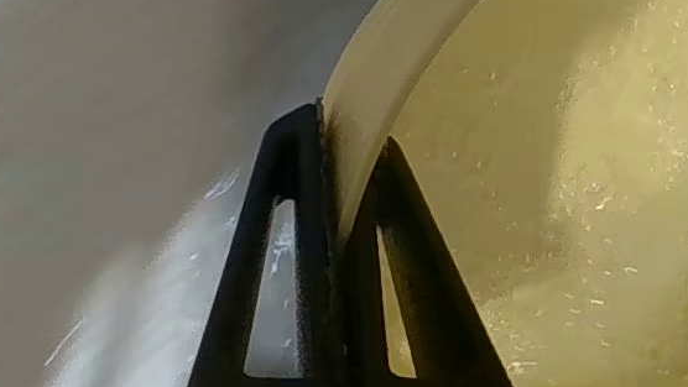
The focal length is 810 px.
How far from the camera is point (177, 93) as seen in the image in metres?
0.29

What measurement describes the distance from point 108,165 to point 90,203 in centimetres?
1.5

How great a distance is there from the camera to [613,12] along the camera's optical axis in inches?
6.54

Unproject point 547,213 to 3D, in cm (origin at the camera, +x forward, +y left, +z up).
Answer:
(18.2, -4.3, -0.4)

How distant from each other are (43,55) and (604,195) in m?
0.19

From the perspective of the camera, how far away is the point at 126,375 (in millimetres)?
290

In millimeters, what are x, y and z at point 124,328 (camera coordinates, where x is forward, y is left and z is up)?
(289, 81, -50)

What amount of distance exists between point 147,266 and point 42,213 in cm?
4.3

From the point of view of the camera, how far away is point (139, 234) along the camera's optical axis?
288mm

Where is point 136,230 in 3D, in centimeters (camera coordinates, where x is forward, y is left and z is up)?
(28.7, 7.6, -1.4)

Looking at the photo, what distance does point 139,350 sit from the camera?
291 millimetres

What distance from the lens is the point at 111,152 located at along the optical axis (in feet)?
0.93

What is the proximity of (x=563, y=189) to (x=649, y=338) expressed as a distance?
0.04 meters

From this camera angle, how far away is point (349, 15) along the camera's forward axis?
1.018 feet

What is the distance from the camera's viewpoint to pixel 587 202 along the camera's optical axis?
183 mm

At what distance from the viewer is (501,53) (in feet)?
0.54

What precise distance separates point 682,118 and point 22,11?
8.23 inches
